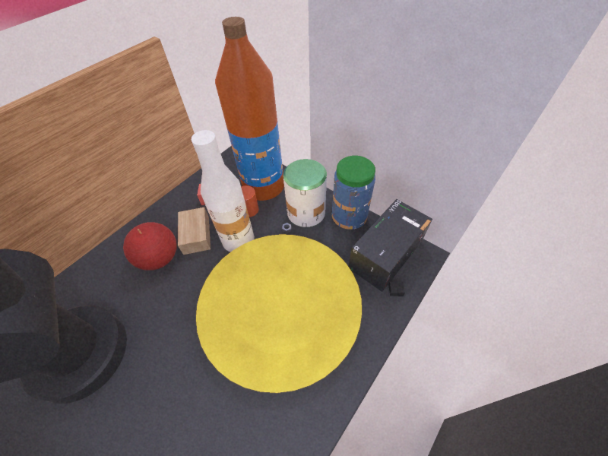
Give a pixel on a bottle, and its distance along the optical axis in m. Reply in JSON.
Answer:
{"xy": [250, 112], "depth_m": 0.490}

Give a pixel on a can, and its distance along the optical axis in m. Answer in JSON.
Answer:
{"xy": [305, 191], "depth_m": 0.526}

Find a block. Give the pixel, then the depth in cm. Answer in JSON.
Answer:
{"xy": [396, 289], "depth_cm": 51.7}

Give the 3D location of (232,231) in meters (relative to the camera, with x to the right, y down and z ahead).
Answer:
(-0.118, 0.006, 0.528)

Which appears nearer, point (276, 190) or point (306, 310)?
point (306, 310)

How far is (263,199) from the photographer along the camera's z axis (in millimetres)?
650

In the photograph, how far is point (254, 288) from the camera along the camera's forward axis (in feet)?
1.750

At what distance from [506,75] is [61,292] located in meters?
0.880

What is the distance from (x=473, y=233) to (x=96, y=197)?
1645mm

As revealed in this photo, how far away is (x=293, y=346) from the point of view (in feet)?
1.562

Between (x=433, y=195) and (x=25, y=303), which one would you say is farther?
(x=433, y=195)

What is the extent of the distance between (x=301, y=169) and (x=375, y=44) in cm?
38.8

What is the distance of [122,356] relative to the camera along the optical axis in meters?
0.473

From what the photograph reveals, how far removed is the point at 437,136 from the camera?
2.518 ft

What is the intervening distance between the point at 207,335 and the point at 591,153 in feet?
8.309

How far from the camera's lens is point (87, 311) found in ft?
1.589

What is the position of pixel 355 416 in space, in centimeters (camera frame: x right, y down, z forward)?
(19.1, 70.4, 120.0)

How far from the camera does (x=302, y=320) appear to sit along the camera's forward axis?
499 mm

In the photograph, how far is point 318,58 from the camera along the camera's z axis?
0.831m

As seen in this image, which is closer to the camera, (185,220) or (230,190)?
(230,190)
